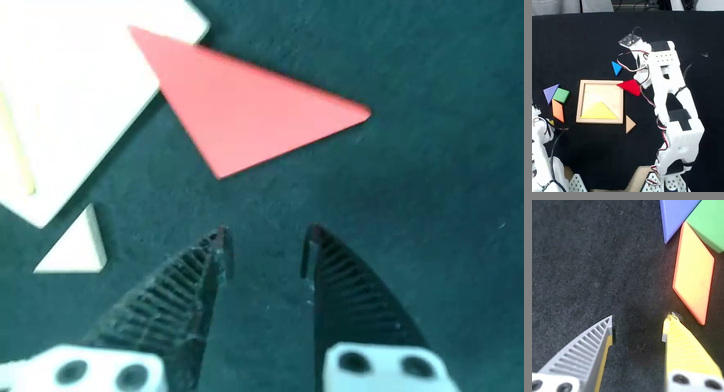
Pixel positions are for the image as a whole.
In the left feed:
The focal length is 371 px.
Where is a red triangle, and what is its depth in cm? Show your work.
Pixel: (246, 114)
Edges: (213, 173), (252, 65)
Size in the image = √((252 - 213)² + (173 - 65)²) = 115 px
Physical size ≈ 5.0 cm
Distance = focal length · physical size / size in the image = 371 · 5.0 / 115 = 16.1 cm
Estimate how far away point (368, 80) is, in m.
0.152
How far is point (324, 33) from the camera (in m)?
0.144
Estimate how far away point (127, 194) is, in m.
0.174
